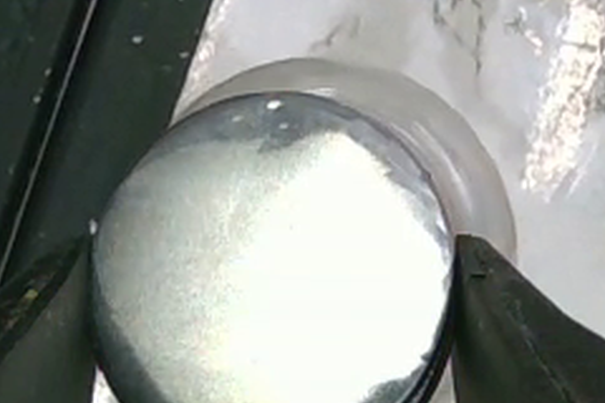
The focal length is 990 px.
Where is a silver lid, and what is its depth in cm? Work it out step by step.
Pixel: (263, 341)
Edge pixels: (94, 289), (449, 289)
Size in the image = 449 − 94 = 355 px
True size ≈ 4.7 cm
Depth = focal length × true size / size in the image = 990 × 4.7 / 355 = 13.1 cm
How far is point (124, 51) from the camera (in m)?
0.30
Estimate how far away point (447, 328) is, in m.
0.13
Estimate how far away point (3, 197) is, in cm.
29.2
